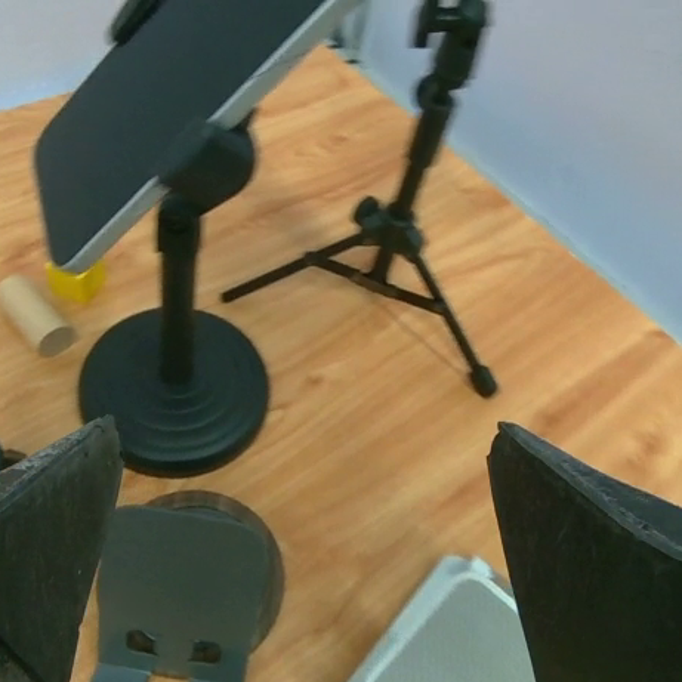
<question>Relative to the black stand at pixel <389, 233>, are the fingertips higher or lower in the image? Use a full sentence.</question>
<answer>The fingertips are lower in the image.</answer>
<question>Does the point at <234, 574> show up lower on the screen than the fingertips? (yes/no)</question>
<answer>Yes.</answer>
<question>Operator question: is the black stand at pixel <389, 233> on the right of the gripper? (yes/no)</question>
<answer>Yes</answer>
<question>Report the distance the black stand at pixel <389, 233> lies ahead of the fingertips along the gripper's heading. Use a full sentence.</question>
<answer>Only counting the approach direction, the black stand at pixel <389, 233> is forward of the fingertip plane by 234 mm.</answer>
